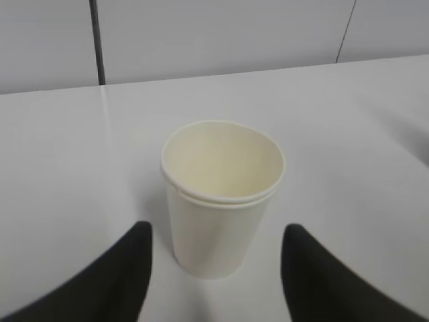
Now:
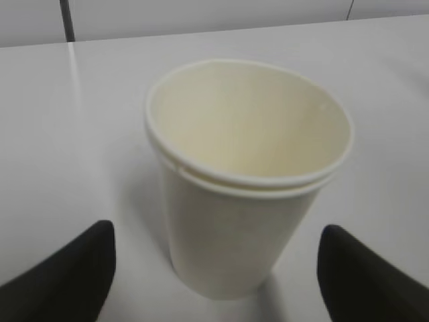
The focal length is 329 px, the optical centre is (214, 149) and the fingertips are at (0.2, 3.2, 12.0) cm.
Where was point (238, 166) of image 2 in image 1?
[222, 187]
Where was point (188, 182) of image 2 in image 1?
[184, 199]
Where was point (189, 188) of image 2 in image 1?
[185, 202]
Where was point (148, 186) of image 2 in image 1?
[159, 199]
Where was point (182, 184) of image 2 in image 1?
[180, 200]
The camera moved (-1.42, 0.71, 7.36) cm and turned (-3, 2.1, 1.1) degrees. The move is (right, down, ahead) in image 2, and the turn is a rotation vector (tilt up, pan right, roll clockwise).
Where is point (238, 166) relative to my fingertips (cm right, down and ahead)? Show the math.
Match in image 1: (222, 187)
Lens distortion: small
Corrected for the turn = (222, 187) rotated by (3, -2.1, -1.1) degrees = (210, 170)
Disparity in x = 210 - 238 = -28 px
Pixels from centre = 210 - 214 = -4 px
Depth = (focal length · move right - pixels from centre · move ahead) / disparity = (329 · (-1.42) - (-4) · 7.36) / (-28) = (-467.18 - (-29.44)) / (-28) = -437.74 / (-28) = 15.6 cm
Right of the camera = (x - centre x) · depth / focal length = (238 - 214) · 15.6 / 329 = 1.1 cm
Down from the camera = (y - centre y) · depth / focal length = (166 - 149) · 15.6 / 329 = 0.8 cm
Offset = (right, down, depth) - fingertips = (1.1, 0.8, 15.6) - (0.2, 3.2, 12.0) = (0.9, -2.4, 3.6) cm
Between the fingers? no
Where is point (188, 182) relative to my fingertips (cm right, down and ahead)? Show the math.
Match in image 1: (184, 199)
Lens distortion: small
Corrected for the turn = (184, 199) rotated by (3, -2.1, -1.1) degrees = (173, 182)
Disparity in x = 173 - 188 = -15 px
Pixels from centre = 173 - 214 = -41 px
Depth = (focal length · move right - pixels from centre · move ahead) / disparity = (329 · (-1.42) - (-41) · 7.36) / (-15) = (-467.18 - (-301.76)) / (-15) = -165.42 / (-15) = 11.0 cm
Right of the camera = (x - centre x) · depth / focal length = (188 - 214) · 11.0 / 329 = -0.9 cm
Down from the camera = (y - centre y) · depth / focal length = (182 - 149) · 11.0 / 329 = 1.1 cm
Offset = (right, down, depth) - fingertips = (-0.9, 1.1, 11.0) - (0.2, 3.2, 12.0) = (-1.1, -2.1, -1.0) cm
Between the fingers? no
